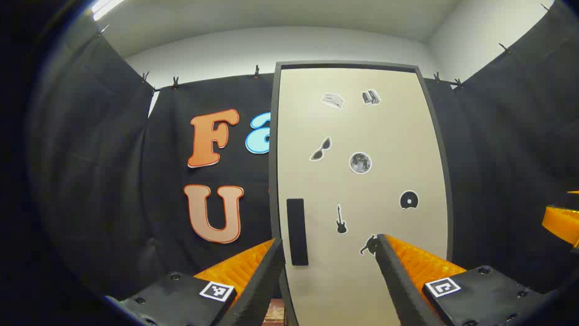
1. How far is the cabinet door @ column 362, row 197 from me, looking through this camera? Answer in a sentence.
The camera is 35.5 centimetres from the cabinet door @ column 362, row 197.
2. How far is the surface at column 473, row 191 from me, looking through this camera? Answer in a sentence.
The camera is 66.0 centimetres from the surface at column 473, row 191.
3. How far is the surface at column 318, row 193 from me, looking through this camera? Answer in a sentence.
The camera is 36.9 centimetres from the surface at column 318, row 193.
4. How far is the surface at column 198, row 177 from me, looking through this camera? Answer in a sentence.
The camera is 90.0 centimetres from the surface at column 198, row 177.
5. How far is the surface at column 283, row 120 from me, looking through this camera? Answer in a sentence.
The camera is 41.7 centimetres from the surface at column 283, row 120.
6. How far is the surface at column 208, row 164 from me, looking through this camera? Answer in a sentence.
The camera is 91.0 centimetres from the surface at column 208, row 164.
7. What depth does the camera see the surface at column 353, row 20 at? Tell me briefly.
Depth: 146.6 centimetres.
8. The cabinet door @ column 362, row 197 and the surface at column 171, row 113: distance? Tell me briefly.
Roughly 112.1 centimetres.
